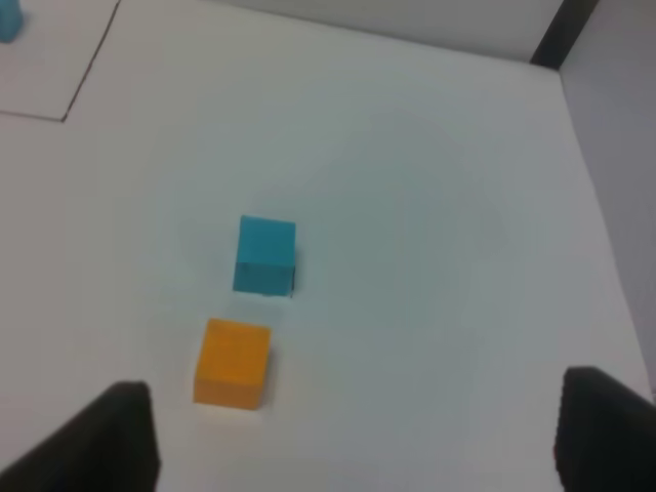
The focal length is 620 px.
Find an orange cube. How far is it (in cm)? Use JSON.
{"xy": [233, 362], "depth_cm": 37.4}
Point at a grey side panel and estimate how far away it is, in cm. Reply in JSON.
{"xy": [615, 123], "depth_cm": 56.8}
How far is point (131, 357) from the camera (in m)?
0.405
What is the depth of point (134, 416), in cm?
10.7
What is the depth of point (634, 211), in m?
0.521
